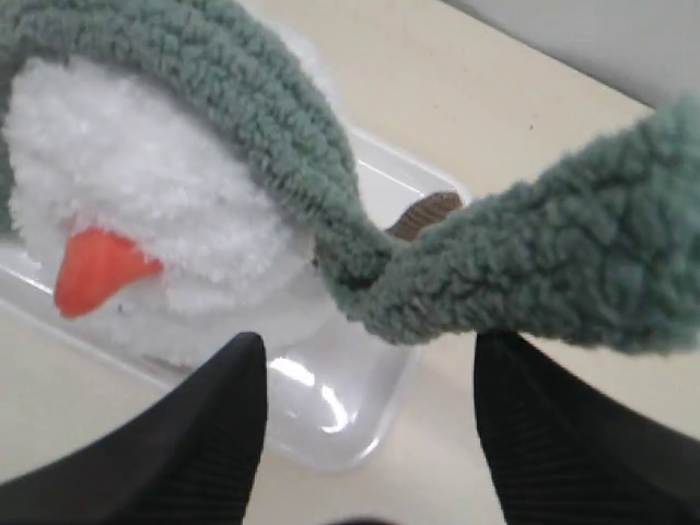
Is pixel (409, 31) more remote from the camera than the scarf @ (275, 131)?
Yes

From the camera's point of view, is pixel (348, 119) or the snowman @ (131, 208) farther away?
I think pixel (348, 119).

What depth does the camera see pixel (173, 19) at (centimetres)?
I'd estimate 13.6 centimetres.

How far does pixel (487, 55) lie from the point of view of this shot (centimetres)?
That's 40.4 centimetres.

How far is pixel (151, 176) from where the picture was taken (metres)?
0.146 metres, roughly.

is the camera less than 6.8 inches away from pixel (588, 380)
No

